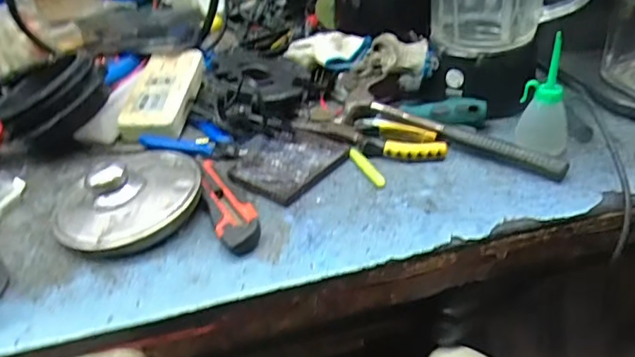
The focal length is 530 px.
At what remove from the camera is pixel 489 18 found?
2.320 feet

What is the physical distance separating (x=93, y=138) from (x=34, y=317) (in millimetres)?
256

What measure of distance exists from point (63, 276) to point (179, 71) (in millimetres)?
311

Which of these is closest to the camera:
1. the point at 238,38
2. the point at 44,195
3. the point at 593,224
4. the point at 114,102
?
the point at 593,224

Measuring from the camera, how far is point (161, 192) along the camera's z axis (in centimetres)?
49.4

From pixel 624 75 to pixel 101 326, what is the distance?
63.8 cm

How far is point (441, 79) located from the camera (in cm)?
62.4

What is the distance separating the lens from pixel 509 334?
880mm

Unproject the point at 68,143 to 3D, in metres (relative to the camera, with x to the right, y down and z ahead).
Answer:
(-0.288, -0.040, 0.619)

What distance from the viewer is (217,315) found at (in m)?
0.431

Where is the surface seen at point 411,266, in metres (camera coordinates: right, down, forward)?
(0.081, 0.075, 0.458)

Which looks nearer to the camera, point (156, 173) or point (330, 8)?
point (156, 173)

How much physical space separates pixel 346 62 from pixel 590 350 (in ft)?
2.023

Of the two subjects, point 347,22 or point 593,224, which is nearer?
point 593,224

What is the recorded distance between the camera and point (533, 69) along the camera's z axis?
0.660 metres

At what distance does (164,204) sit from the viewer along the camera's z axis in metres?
0.478

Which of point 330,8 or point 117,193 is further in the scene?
point 330,8

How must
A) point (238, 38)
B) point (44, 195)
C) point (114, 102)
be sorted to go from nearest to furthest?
1. point (44, 195)
2. point (114, 102)
3. point (238, 38)

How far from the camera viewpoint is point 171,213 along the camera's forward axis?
0.468 meters

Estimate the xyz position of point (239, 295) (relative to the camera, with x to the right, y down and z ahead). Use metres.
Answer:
(-0.062, 0.093, 0.425)

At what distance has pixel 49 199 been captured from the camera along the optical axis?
1.782 feet

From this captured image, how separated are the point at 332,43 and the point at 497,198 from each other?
294 millimetres

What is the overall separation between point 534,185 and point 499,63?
0.167 m
